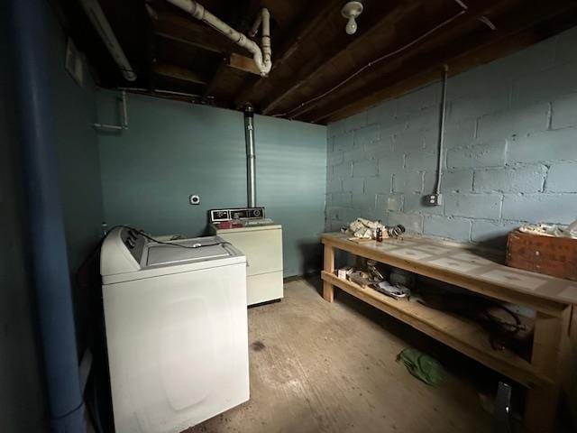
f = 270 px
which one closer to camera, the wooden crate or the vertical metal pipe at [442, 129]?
the wooden crate
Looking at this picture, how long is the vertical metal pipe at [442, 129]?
approx. 2.5 feet
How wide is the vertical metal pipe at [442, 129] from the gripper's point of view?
approx. 0.1 feet
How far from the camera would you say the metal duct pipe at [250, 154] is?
approx. 7.2 feet
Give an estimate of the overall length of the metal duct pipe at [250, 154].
approx. 2.8 feet
